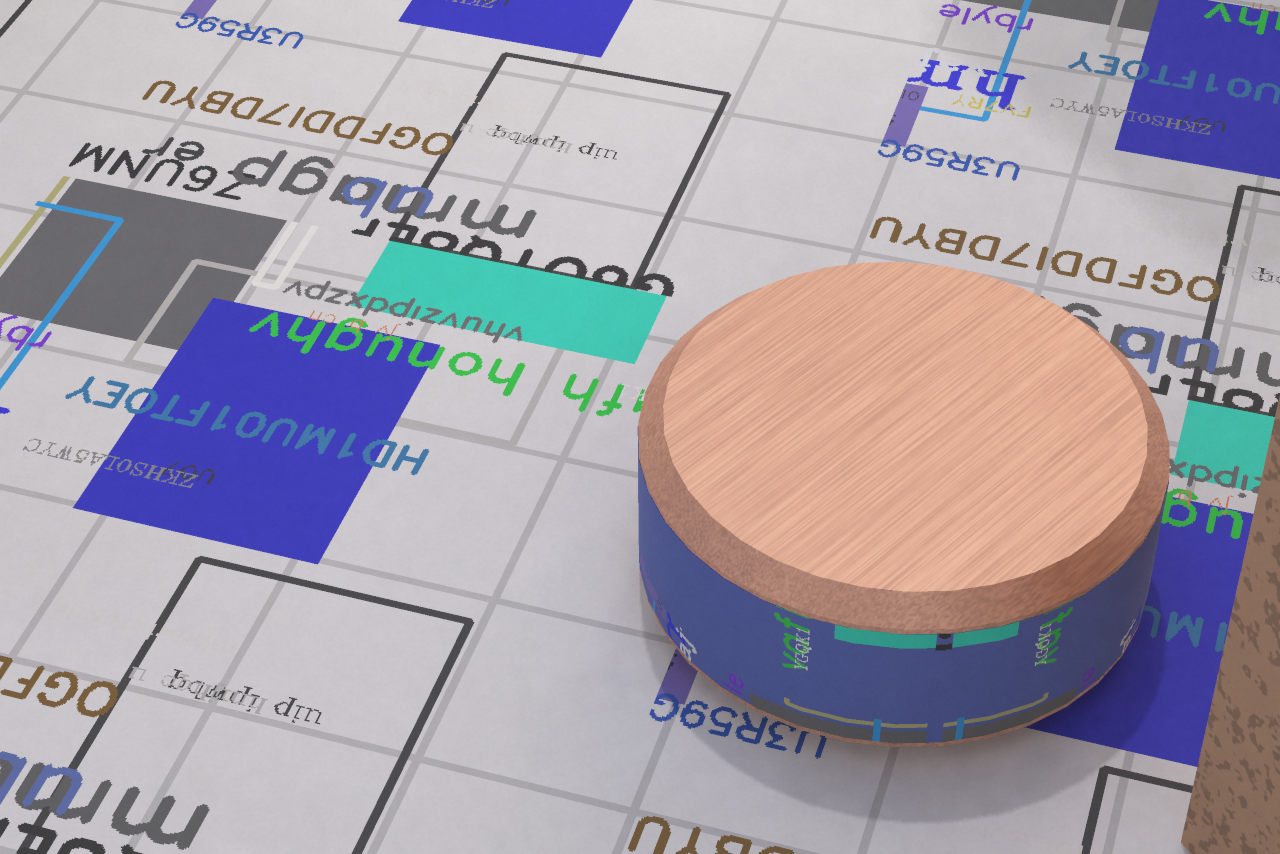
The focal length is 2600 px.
| the can at (899, 503) distance from the spot at pixel (1076, 115) | 15.9 centimetres |
| distance the spot at pixel (1052, 697) to the spot at pixel (841, 258) | 12.1 centimetres |
| depth excess of the spot at pixel (1076, 115) over the spot at pixel (308, 687) | 11.2 centimetres |
